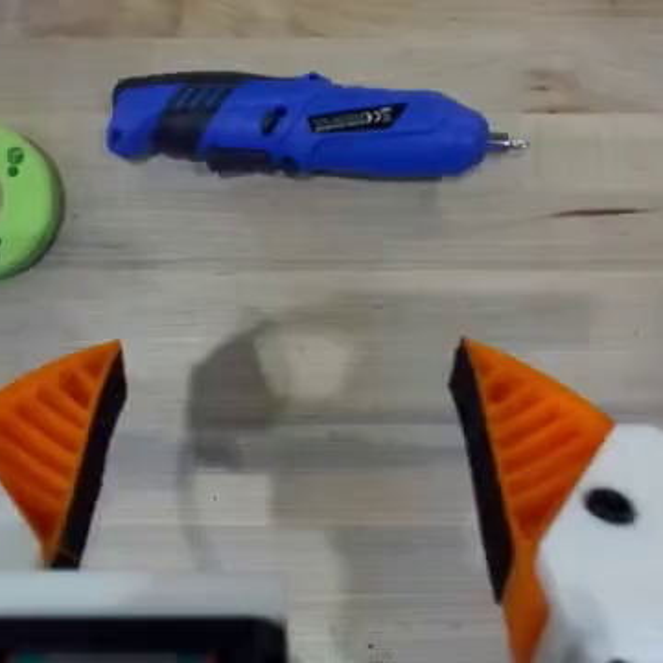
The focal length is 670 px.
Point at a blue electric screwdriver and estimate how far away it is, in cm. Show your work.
Location: (251, 122)
Edges: (111, 120), (489, 129)
Apparent size = √((489 − 111)² + (129 − 120)²) = 378 px
Actual size ≈ 20.1 cm
Depth = focal length × actual size / apparent size = 670 × 20.1 / 378 = 35.6 cm
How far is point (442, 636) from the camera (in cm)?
38.2
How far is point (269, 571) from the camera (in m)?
0.38
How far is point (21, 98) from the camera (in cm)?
39.5
